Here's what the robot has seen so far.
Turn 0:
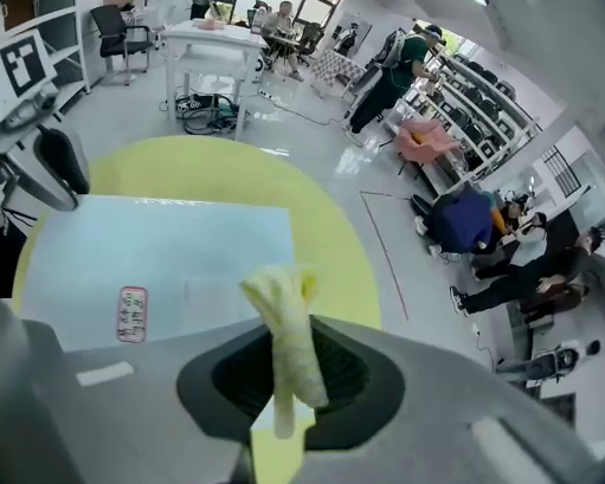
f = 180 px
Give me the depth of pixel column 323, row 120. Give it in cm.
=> Its depth is about 210 centimeters.
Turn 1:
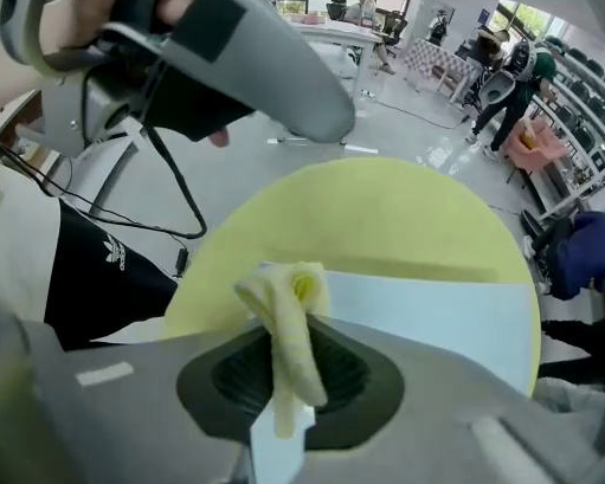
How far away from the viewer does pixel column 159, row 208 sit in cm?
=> That's 104 centimeters.
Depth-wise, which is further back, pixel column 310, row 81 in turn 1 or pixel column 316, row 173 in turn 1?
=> The more distant is pixel column 316, row 173 in turn 1.
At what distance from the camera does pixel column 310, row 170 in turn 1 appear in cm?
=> Estimated at 23 centimeters.
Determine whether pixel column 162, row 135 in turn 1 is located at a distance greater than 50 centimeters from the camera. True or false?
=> true
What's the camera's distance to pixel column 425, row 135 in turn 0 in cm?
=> Roughly 208 centimeters from the viewpoint.
